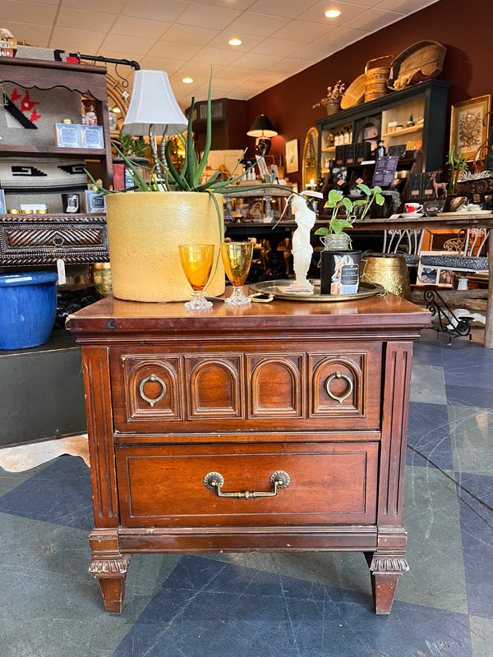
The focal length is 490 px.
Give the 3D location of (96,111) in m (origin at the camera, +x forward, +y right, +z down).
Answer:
(2.58, -0.79, -1.15)

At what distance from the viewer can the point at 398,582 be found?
1199 mm

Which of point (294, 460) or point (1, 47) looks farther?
point (1, 47)

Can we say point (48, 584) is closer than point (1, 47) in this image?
Yes

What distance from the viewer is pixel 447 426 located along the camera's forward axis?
6.83 feet

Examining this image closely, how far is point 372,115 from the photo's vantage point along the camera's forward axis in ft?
19.2

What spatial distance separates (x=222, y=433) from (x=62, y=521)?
30.0 inches

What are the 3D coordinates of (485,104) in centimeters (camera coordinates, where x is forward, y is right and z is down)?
(452, 221, -208)

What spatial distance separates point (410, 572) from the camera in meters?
1.23

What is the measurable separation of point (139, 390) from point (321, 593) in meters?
0.66

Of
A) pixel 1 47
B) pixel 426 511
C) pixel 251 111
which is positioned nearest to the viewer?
pixel 426 511

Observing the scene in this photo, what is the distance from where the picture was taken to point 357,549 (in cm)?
107

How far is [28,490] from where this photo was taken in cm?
165

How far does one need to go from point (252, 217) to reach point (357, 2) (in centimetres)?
242

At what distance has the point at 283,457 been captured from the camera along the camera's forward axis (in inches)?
41.0

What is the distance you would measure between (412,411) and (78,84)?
2244 millimetres

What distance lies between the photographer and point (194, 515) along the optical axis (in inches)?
42.0

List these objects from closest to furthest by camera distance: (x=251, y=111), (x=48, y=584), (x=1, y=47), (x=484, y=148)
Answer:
(x=48, y=584), (x=1, y=47), (x=484, y=148), (x=251, y=111)

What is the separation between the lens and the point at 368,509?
1057 mm

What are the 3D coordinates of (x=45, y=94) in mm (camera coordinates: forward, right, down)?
(2562, -1055, -1228)

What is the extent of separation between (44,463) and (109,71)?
6.75 meters

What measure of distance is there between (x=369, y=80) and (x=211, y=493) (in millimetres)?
5811
